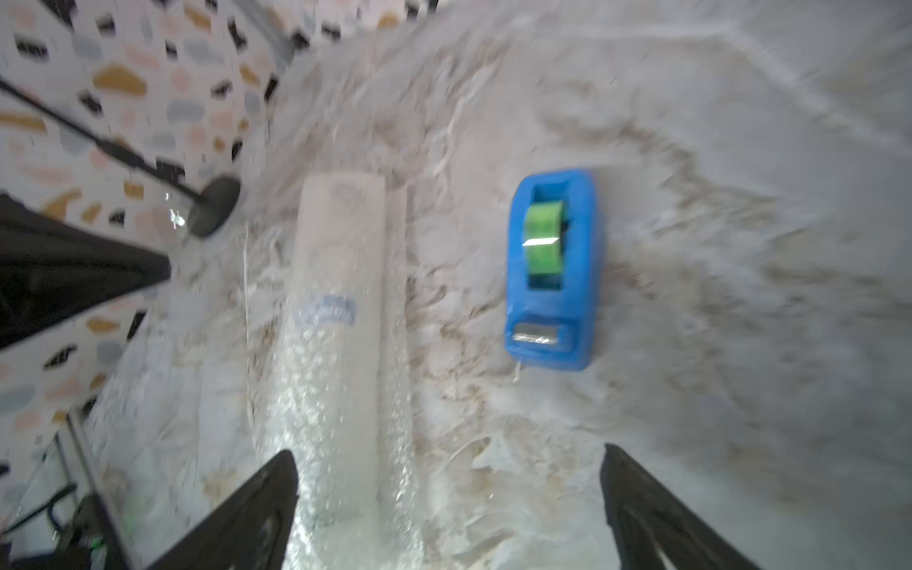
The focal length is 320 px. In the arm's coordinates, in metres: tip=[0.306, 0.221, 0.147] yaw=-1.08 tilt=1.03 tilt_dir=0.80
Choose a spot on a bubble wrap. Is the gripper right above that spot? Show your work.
Bubble wrap: pixel (330, 410)
Where the gripper would land: (544, 467)
Error right in the image ≈ -0.125 m
Error up in the image ≈ 0.029 m
Image right, in the arm's axes = (cos(yaw), sin(yaw)) = (cos(-1.08), sin(-1.08)) = (0.471, -0.882)
Image up, in the arm's axes = (-sin(yaw), cos(yaw)) = (0.882, 0.471)
Move = error right · image right + error up · image up = -0.125 · (0.471, -0.882) + 0.029 · (0.882, 0.471) = (-0.033, 0.124) m
Target = tip + move = (0.306, 0.221) + (-0.033, 0.124) = (0.273, 0.345) m
Length of the move = √((-0.033)² + 0.124²) = 0.128 m
Lined up (within 0.02 m)? 0.128 ≥ 0.02, so no
